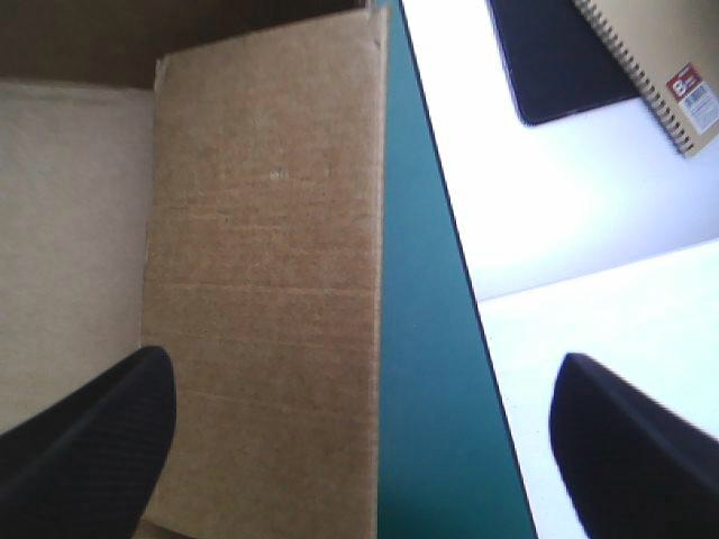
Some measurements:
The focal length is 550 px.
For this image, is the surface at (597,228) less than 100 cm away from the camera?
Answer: Yes
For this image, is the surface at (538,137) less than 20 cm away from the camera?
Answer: No
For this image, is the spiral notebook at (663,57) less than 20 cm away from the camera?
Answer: No
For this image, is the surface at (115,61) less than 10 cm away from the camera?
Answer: No
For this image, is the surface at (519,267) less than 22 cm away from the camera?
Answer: No
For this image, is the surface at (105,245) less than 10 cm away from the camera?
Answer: No
